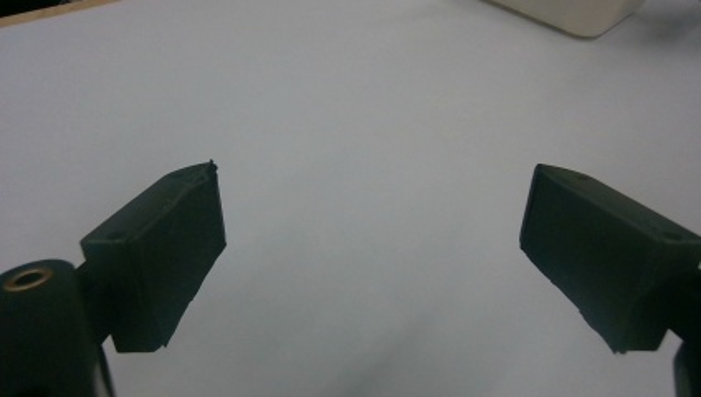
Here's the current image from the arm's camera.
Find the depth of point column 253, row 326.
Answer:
15.4 centimeters
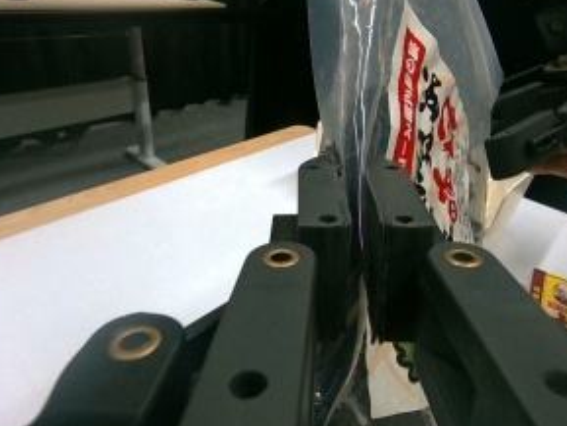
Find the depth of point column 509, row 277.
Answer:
6.8 centimeters
